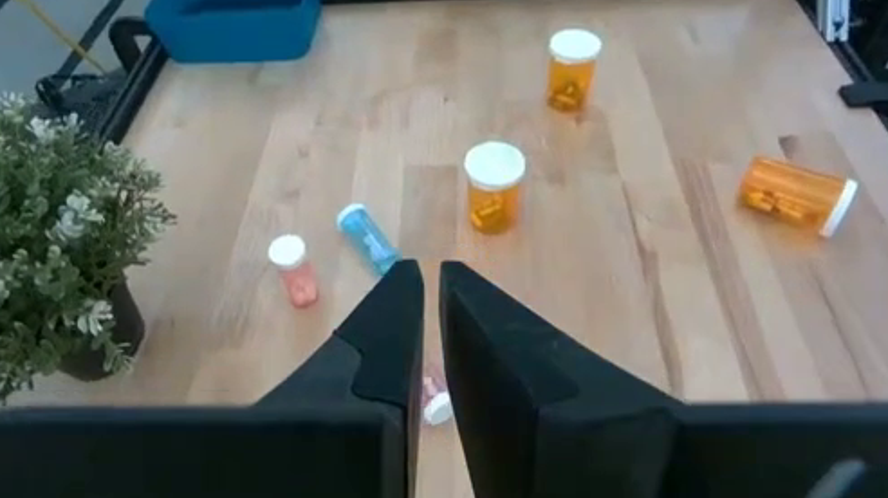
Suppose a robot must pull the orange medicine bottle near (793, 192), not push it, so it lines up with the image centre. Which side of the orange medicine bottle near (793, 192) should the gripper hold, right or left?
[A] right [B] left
[B]
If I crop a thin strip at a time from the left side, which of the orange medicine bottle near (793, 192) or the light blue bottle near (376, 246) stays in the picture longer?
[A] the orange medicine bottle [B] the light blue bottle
[A]
